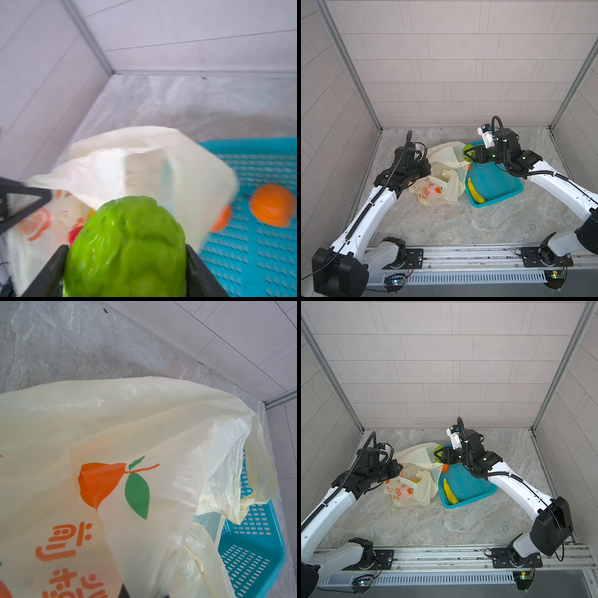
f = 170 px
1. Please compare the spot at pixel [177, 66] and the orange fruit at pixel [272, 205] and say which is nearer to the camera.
The orange fruit at pixel [272, 205]
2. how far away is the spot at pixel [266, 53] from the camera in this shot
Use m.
Roughly 0.402 m
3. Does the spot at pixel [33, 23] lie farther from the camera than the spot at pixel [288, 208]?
Yes
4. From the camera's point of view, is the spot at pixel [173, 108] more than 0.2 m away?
Yes
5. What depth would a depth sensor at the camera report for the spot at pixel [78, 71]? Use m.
Roughly 0.658 m
